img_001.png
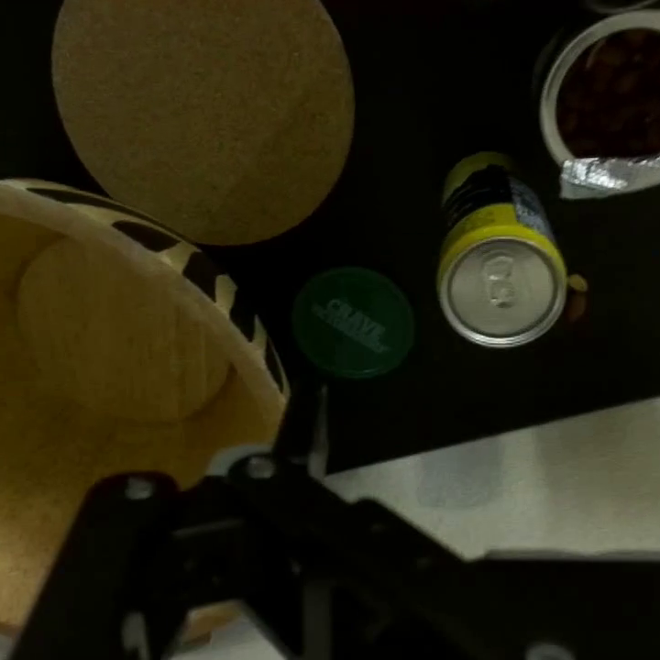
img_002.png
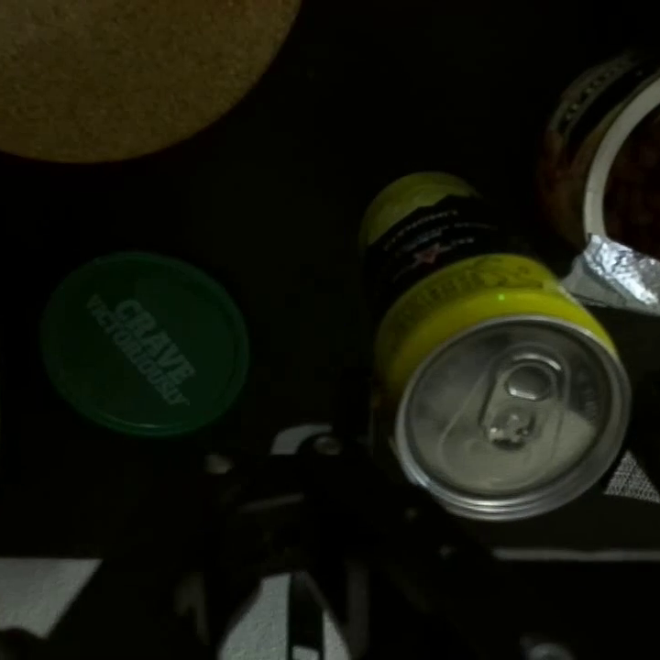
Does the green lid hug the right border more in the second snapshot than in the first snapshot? no
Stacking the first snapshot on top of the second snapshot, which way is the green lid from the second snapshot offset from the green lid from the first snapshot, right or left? left
